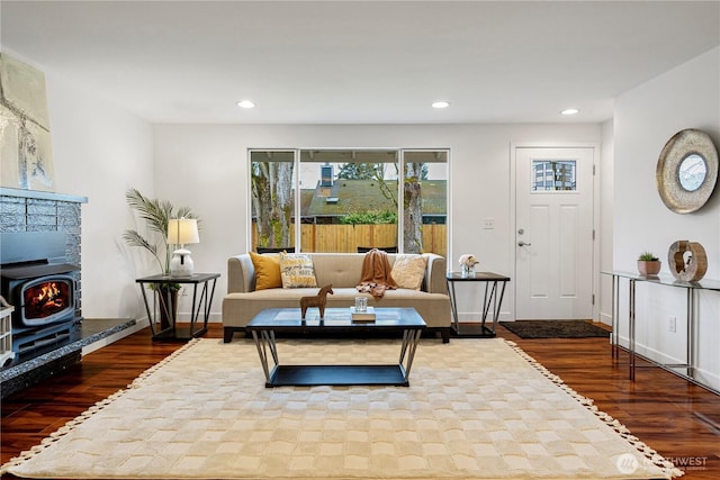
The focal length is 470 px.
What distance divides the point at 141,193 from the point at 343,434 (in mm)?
3898

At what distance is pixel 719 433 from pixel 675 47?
94.9 inches

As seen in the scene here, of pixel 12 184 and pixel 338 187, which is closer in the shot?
pixel 12 184

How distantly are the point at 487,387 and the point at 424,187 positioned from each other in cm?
296

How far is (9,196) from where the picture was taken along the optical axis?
9.72ft

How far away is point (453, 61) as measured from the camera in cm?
339

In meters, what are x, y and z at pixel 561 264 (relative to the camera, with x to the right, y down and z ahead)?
(2.34, 0.29, 5.44)

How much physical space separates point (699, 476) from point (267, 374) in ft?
7.65

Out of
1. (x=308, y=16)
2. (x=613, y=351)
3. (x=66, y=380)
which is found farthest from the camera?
(x=613, y=351)

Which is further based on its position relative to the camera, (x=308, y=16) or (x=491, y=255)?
(x=491, y=255)

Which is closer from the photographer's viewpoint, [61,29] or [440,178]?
[61,29]

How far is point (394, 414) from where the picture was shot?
2.57 m

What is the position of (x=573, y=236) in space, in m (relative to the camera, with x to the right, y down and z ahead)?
(2.47, -0.04, 5.44)

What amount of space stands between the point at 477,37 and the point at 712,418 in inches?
102

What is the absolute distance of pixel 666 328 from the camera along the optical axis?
11.9 ft

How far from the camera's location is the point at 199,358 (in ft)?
12.5

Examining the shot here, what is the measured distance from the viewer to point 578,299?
5469mm

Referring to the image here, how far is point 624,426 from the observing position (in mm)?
2461

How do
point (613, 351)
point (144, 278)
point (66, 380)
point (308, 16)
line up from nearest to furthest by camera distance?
point (308, 16) < point (66, 380) < point (613, 351) < point (144, 278)

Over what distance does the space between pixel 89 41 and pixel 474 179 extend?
394 centimetres

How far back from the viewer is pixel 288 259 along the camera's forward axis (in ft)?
16.0

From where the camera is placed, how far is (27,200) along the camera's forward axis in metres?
3.16

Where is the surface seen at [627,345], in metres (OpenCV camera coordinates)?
(2.39, 0.94, 4.19)
